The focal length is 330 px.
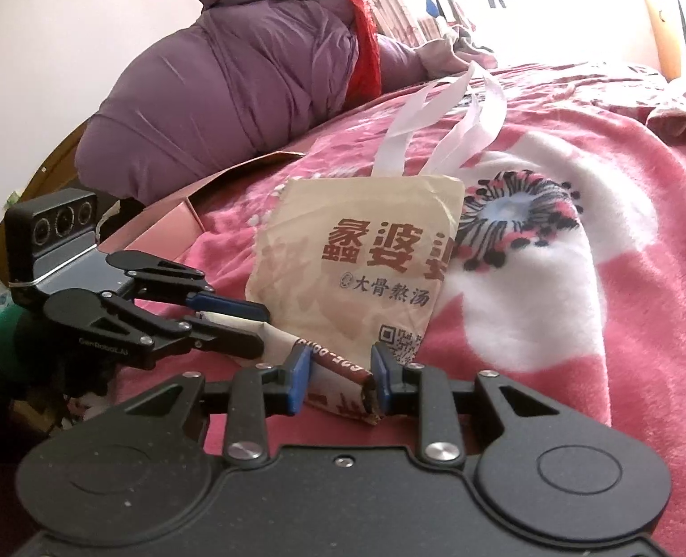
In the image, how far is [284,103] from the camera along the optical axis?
703 mm

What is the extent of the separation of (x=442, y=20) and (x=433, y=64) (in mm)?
2271

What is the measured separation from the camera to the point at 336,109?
0.781 meters

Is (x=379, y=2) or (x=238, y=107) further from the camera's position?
(x=379, y=2)

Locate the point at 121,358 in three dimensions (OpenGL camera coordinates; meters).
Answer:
(-0.129, -0.047, -0.159)

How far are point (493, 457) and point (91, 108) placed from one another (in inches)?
79.70

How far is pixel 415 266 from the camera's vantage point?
0.589 feet

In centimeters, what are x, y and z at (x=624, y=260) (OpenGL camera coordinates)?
(13.5, 0.8, -11.7)

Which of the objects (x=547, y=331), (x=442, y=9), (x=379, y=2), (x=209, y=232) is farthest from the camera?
(x=442, y=9)

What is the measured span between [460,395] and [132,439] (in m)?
0.083

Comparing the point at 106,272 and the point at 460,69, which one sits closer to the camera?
the point at 106,272

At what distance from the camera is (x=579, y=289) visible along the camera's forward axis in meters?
0.107

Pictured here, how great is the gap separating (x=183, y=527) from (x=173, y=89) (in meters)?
0.774

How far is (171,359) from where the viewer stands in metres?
0.219

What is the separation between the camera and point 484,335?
13.3 cm

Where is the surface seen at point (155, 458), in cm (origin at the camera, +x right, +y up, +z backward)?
(-3.5, -3.3, -4.8)

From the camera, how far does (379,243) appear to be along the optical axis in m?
0.197

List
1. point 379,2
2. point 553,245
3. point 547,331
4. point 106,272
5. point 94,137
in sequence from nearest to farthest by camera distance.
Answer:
point 547,331
point 553,245
point 106,272
point 94,137
point 379,2

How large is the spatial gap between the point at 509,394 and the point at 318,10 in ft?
3.023

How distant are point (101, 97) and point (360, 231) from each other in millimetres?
1918

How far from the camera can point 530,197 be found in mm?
183

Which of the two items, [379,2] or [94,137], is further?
[379,2]

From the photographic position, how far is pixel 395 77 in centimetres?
84.8
